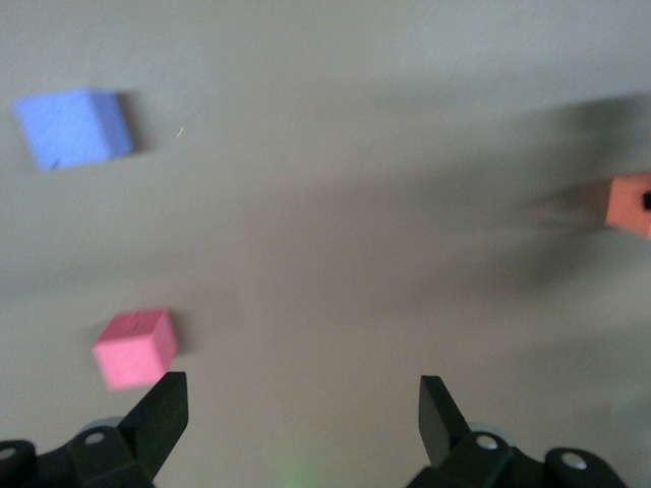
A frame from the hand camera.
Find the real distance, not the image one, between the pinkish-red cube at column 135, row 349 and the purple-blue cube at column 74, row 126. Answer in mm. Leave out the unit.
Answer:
228
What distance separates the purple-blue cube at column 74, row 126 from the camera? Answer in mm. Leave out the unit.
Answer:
334
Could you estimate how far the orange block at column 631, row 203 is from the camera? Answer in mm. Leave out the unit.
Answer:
459
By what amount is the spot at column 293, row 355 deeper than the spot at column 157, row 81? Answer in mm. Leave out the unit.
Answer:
133
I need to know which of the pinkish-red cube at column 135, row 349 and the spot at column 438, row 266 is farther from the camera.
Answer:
spot at column 438, row 266
